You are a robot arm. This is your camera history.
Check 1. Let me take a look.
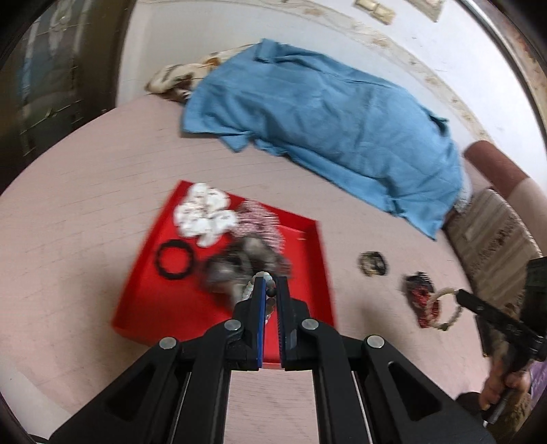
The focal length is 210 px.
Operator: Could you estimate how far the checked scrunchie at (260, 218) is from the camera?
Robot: 11.8 inches
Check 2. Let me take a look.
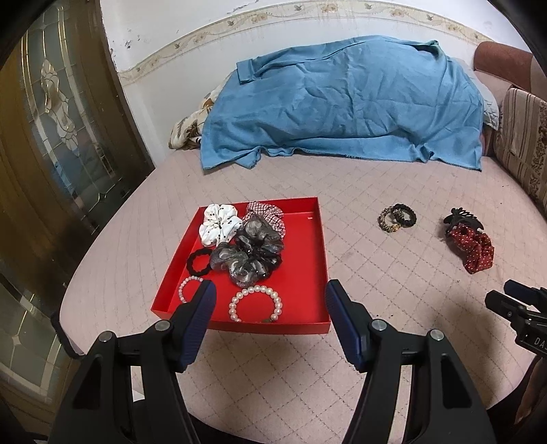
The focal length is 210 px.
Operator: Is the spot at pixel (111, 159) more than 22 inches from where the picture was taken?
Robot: Yes
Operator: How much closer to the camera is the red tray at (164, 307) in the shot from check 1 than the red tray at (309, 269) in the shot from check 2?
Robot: 4.1 inches
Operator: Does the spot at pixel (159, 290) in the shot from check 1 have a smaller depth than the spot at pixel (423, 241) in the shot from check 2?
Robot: Yes
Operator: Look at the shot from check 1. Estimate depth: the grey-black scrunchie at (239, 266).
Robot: 8.5 inches
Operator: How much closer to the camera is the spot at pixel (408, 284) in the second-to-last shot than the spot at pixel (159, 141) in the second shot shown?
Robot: 27.6 inches
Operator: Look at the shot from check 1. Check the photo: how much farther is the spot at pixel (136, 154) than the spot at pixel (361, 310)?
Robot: 2.1 inches
